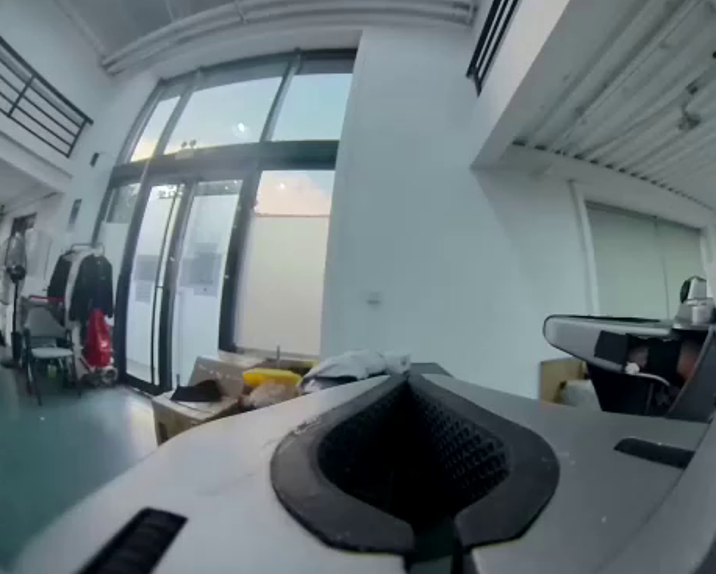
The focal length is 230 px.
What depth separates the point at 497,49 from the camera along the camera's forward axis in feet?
4.07

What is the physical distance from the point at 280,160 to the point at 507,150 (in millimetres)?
2214

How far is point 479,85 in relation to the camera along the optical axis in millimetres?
1675

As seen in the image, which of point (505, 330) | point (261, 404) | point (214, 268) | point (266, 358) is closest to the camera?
point (261, 404)

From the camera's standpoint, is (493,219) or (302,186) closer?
(493,219)

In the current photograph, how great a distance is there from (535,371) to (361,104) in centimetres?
286.1

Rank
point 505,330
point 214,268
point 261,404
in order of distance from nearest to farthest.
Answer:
point 261,404 → point 505,330 → point 214,268

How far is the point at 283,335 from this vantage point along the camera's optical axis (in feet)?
6.89

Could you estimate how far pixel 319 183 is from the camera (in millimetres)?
2219

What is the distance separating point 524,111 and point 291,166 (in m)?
2.16

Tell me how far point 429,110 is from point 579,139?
1.49 meters

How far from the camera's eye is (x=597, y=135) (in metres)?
1.19

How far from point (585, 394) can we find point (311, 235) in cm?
260.1

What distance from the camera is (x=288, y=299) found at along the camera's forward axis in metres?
2.13

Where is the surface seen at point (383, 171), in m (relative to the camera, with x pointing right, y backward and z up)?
(0.192, -1.797, 0.950)

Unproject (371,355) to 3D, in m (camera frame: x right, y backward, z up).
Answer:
(0.055, -1.069, -0.312)

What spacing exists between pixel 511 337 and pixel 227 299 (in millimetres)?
2463

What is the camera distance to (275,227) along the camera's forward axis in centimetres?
221.4

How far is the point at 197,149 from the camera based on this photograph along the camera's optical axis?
226.1 cm

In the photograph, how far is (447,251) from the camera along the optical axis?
170.0 centimetres

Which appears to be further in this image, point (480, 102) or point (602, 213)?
point (602, 213)

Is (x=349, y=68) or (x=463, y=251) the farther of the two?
(x=349, y=68)

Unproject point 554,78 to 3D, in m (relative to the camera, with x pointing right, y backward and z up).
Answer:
(1.097, -0.757, 1.195)
